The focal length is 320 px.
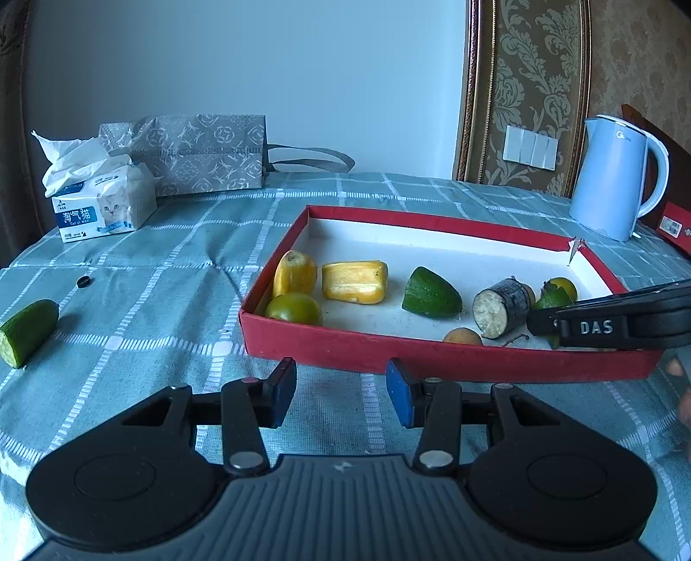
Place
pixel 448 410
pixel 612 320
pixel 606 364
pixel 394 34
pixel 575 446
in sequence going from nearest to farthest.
pixel 575 446 < pixel 448 410 < pixel 612 320 < pixel 606 364 < pixel 394 34

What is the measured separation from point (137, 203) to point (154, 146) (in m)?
0.131

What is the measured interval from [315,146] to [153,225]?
466 millimetres

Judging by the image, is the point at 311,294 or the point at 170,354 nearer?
the point at 170,354

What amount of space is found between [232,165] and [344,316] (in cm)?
34.9

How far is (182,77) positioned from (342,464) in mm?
845

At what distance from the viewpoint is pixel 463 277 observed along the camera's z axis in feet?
0.919

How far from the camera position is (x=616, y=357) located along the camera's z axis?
15.1 cm

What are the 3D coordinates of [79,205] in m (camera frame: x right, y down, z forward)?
(-0.332, -0.104, 0.298)

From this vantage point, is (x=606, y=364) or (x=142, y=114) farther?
(x=142, y=114)

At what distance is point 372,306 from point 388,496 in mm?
190

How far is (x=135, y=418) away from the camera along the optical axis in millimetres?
70

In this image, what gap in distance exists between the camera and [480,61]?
0.542 metres

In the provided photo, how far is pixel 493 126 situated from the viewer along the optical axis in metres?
0.635

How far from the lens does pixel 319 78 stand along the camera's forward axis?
62.5 cm

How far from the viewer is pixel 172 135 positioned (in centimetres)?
40.7

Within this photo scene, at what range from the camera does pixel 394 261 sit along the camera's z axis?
0.974ft

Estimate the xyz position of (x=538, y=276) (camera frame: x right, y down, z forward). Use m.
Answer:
(0.203, -0.012, 0.290)

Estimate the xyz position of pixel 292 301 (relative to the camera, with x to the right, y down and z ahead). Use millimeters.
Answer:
(-29, 8, 186)

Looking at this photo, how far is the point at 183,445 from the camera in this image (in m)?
0.060

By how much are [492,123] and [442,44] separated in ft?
0.754

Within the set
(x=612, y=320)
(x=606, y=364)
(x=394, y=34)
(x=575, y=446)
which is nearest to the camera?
(x=575, y=446)

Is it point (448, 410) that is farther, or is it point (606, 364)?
point (606, 364)
